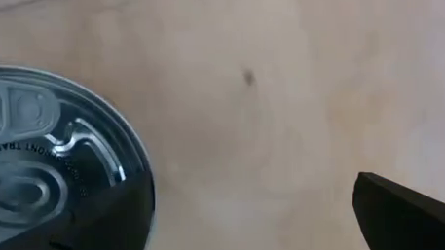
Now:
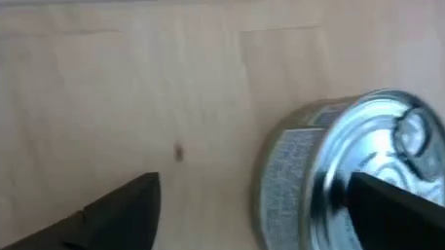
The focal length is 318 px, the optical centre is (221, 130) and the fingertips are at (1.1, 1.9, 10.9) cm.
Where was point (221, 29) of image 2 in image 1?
out of view
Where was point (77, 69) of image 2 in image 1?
[169, 22]
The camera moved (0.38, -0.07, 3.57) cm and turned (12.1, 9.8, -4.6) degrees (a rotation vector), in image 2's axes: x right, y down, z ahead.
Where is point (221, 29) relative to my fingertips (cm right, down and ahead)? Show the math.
In image 1: out of view, so can't triangulate
Depth: about 12.0 cm
Right of the camera = (x - centre x) * depth / focal length = (221 - 221) * 12.0 / 318 = 0.0 cm
Down from the camera = (y - centre y) * depth / focal length = (29 - 130) * 12.0 / 318 = -3.8 cm
Offset = (right, down, depth) - fingertips = (0.0, -3.8, 12.0) - (1.1, 1.9, 10.9) = (-1.1, -5.7, 1.1) cm
Would the fingertips close on that exact spot? no
